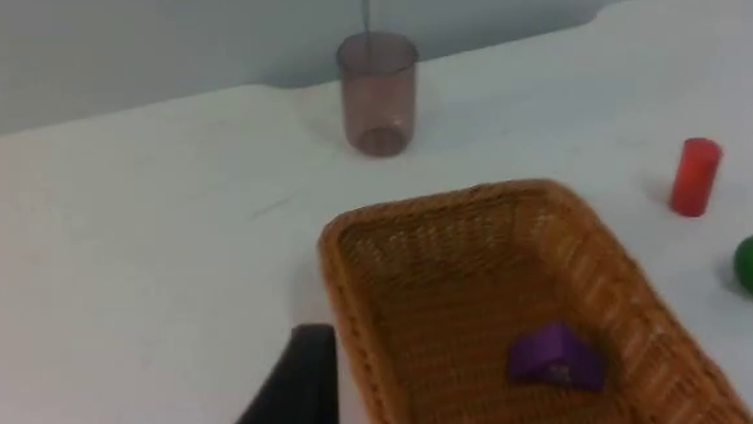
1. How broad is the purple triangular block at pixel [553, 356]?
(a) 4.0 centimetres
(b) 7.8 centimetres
(a)
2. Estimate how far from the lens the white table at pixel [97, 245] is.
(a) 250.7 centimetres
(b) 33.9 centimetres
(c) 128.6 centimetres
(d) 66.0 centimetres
(d)
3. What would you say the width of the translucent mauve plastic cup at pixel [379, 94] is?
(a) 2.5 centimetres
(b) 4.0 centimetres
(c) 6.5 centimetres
(c)
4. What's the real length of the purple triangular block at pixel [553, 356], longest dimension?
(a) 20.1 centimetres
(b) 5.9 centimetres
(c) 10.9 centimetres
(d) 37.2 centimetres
(b)
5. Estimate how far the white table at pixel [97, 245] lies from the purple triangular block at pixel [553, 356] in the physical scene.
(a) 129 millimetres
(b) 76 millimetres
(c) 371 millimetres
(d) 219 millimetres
(c)
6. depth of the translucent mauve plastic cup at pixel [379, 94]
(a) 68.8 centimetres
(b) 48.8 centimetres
(a)
